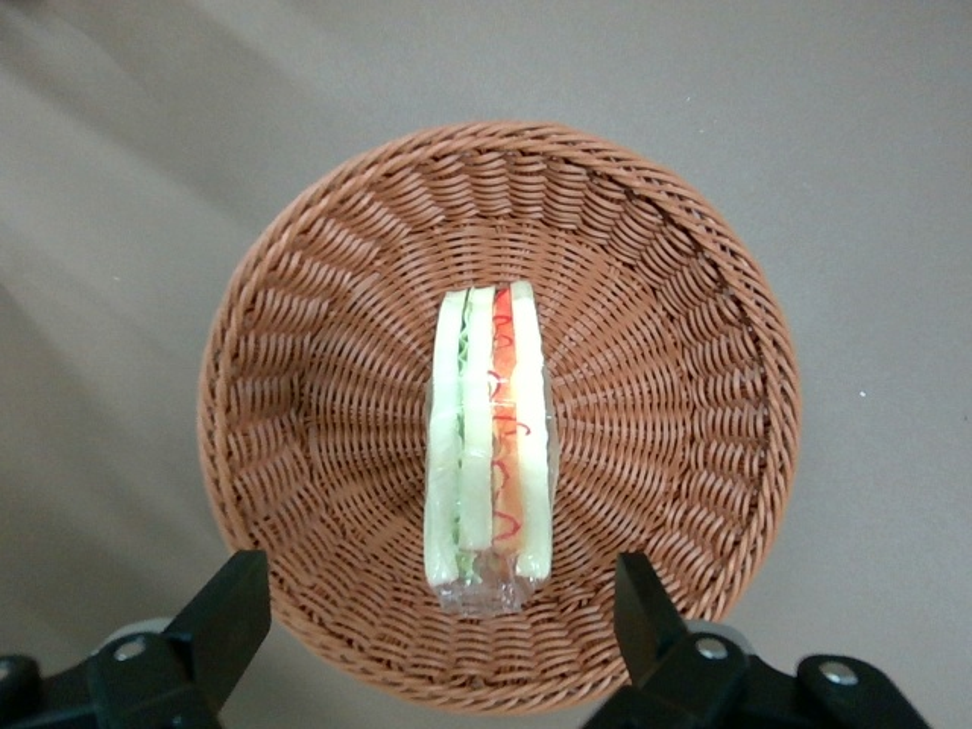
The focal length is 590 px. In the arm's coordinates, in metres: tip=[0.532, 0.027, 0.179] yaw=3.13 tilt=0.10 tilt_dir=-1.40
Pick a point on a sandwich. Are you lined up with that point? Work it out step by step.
Sandwich: at (489, 441)
Spot straight below the gripper: (460, 498)
Error right in the image ~ 0.011 m
Error up in the image ~ 0.019 m
Image right, in the arm's axes = (cos(yaw), sin(yaw)) = (cos(3.13), sin(3.13)) = (-1.000, 0.012)
Image up, in the arm's axes = (-sin(yaw), cos(yaw)) = (-0.012, -1.000)
Move = error right * image right + error up * image up = 0.011 * (-1.000, 0.012) + 0.019 * (-0.012, -1.000) = (-0.011, -0.019) m
New position = tip + move = (0.532, 0.027) + (-0.011, -0.019) = (0.521, 0.008) m
Length of the move = sqrt((-0.011)**2 + (-0.019)**2) = 0.022 m
Lined up (within 0.02 m)? 0.022 >= 0.02, so no
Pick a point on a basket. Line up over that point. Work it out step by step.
Basket: at (306, 304)
Spot straight below the gripper: (460, 498)
Error right in the image ~ -0.087 m
Error up in the image ~ 0.079 m
Image right, in the arm's axes = (cos(yaw), sin(yaw)) = (cos(3.13), sin(3.13)) = (-1.000, 0.012)
Image up, in the arm's axes = (-sin(yaw), cos(yaw)) = (-0.012, -1.000)
Move = error right * image right + error up * image up = -0.087 * (-1.000, 0.012) + 0.079 * (-0.012, -1.000) = (0.086, -0.080) m
New position = tip + move = (0.532, 0.027) + (0.086, -0.080) = (0.618, -0.053) m
Length of the move = sqrt(0.086**2 + (-0.080)**2) = 0.117 m
Already lined up (within 0.02 m)? 0.117 >= 0.02, so no
